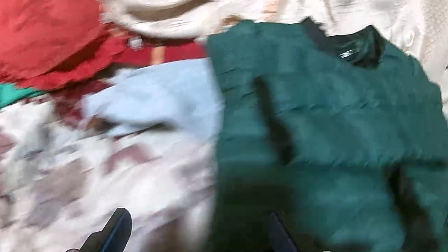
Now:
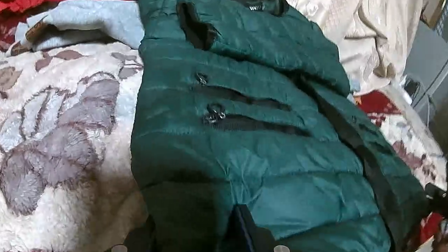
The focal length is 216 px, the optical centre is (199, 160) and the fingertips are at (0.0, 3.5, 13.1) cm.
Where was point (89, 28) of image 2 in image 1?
[153, 123]
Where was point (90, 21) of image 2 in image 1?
[152, 118]
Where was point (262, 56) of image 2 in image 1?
[356, 161]
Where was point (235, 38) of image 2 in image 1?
[323, 144]
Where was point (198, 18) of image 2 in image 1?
[277, 112]
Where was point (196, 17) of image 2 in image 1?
[275, 111]
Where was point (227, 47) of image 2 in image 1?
[314, 158]
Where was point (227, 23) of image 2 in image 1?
[313, 113]
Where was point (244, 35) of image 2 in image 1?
[335, 126]
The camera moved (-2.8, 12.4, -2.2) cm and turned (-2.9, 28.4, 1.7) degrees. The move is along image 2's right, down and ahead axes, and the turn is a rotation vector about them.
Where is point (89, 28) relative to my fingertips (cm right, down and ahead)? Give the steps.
In image 1: (153, 123)
Lens distortion: too large to triangulate
Depth ~ 21.8 cm
Right of the camera ~ -14.5 cm
Down from the camera ~ -17.4 cm
From the fingertips = (right, down, depth) - fingertips = (-14.5, -17.4, 21.8) - (0.0, 3.5, 13.1) = (-14.5, -20.9, 8.7) cm
Between the fingers? no
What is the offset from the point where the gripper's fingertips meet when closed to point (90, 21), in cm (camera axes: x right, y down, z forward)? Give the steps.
In image 1: (152, 118)
Lens distortion: too large to triangulate
Depth ~ 21.0 cm
Right of the camera ~ -14.1 cm
Down from the camera ~ -18.1 cm
From the fingertips = (right, down, depth) - fingertips = (-14.1, -18.1, 21.0) - (0.0, 3.5, 13.1) = (-14.1, -21.6, 7.9) cm
Between the fingers? no
